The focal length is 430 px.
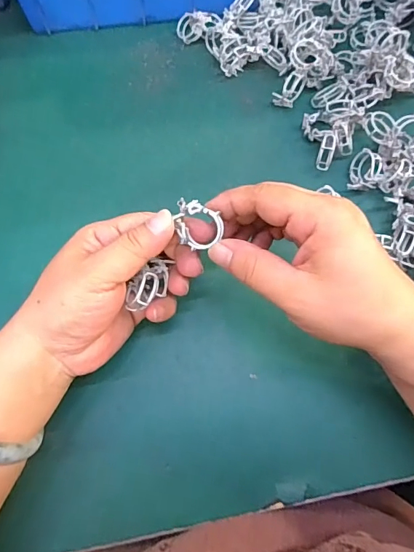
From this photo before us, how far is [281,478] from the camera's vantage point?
11.36 inches

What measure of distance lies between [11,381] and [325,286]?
0.565 feet

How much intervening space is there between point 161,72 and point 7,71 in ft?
0.48

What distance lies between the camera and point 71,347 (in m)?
0.24

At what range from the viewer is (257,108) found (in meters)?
0.36

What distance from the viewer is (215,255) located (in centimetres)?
23.9

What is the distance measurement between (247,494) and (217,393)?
0.195 ft

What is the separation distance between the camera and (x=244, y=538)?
0.27m

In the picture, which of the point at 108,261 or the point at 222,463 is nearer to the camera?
the point at 108,261

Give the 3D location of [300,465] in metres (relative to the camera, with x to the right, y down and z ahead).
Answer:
(0.057, 0.115, 0.289)

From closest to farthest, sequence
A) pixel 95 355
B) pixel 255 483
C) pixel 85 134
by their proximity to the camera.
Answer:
1. pixel 95 355
2. pixel 255 483
3. pixel 85 134

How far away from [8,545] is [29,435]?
0.08 metres

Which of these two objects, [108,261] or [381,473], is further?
[381,473]

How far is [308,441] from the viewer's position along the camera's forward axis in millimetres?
292

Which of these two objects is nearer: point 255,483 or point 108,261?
point 108,261

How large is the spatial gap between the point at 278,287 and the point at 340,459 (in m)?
0.14

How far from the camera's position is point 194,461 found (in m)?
0.29

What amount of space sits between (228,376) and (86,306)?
12.0 cm

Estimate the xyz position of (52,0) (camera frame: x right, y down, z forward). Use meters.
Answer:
(-0.138, -0.246, 0.343)

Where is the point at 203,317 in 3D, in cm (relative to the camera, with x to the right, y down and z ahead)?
(-0.3, 2.8, 31.4)

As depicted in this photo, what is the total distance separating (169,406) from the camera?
298 millimetres

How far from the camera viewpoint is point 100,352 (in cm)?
26.0

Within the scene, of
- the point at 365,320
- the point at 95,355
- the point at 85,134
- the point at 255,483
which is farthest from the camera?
the point at 85,134
